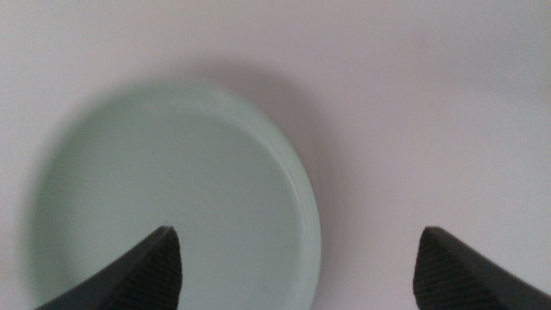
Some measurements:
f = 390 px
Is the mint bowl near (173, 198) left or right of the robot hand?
Left

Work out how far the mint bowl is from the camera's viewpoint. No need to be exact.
~255 millimetres

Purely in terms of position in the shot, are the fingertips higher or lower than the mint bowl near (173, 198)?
Lower

